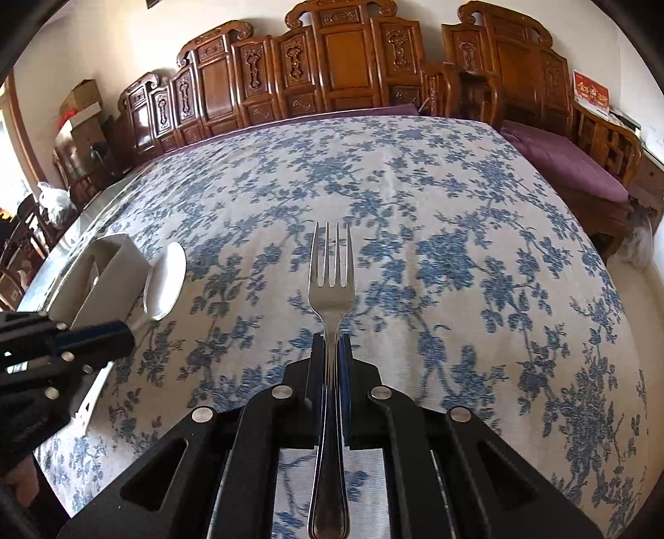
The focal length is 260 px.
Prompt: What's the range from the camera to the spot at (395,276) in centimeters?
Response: 18.5 centimeters

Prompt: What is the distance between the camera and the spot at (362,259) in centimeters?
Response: 20.2 centimeters

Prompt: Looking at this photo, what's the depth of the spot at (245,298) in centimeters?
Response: 19.4 centimeters

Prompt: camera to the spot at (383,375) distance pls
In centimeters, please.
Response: 13.9 centimeters

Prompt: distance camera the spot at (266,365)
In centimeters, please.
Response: 15.4 centimeters

